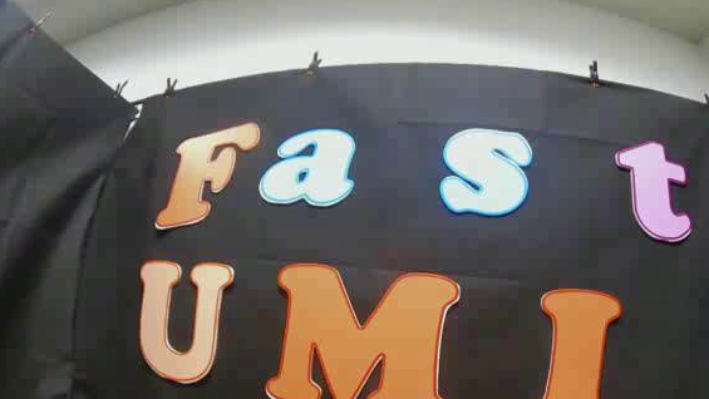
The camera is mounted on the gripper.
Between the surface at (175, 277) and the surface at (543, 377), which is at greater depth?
surface at (175, 277)
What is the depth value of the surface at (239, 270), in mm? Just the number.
902
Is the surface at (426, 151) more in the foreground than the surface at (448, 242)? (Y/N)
N.
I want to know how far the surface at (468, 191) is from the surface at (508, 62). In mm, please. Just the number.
638
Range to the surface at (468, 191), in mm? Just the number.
853
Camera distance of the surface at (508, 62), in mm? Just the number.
1187
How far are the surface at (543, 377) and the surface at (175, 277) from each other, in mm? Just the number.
877
